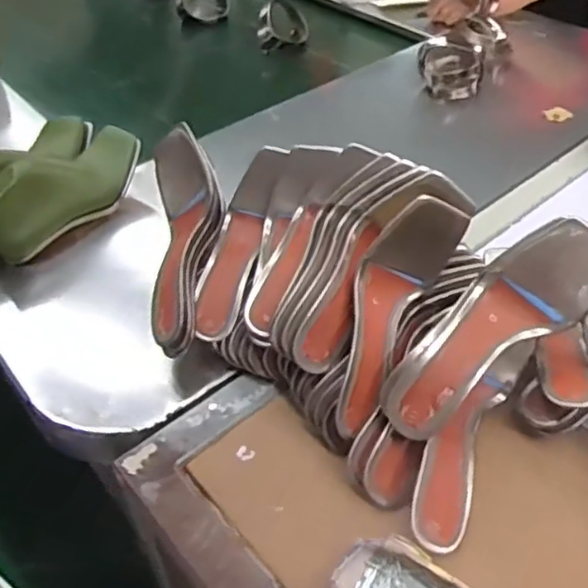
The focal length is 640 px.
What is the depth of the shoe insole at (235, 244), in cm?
67.2
